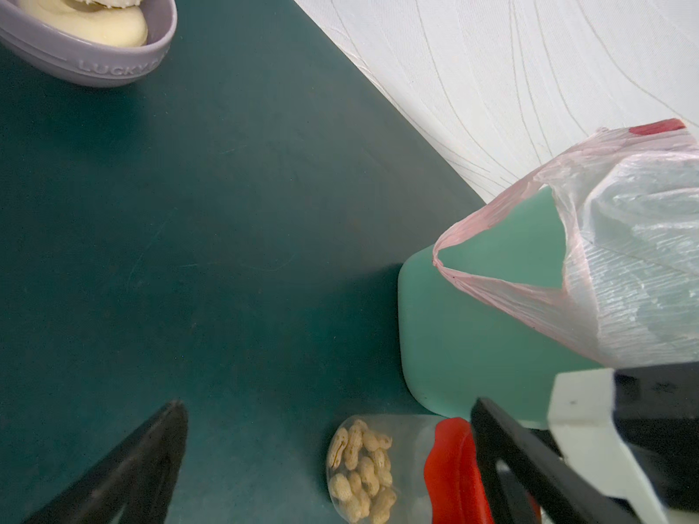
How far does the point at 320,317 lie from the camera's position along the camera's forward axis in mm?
279

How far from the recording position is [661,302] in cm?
18.0

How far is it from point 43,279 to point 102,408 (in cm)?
7.6

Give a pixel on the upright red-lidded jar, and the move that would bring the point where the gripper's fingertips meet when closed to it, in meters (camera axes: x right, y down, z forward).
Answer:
[368, 472], offset (0.021, 0.108, 0.142)

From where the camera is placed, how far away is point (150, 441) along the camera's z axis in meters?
0.07

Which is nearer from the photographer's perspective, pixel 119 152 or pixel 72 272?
pixel 72 272

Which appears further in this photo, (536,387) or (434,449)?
(536,387)

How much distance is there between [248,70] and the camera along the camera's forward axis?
311mm

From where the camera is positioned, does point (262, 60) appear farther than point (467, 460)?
Yes

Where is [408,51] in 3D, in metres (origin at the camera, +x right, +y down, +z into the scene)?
(0.095, -0.321, 0.476)

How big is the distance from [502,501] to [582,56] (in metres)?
0.60

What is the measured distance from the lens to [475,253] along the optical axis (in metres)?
0.29

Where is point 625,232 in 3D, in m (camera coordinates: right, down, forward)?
(0.164, -0.017, 0.188)

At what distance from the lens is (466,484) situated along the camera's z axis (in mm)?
156

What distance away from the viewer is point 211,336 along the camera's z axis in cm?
20.6

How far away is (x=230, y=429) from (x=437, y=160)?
0.55 metres

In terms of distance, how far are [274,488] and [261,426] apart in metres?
0.04

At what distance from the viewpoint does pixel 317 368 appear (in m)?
0.26
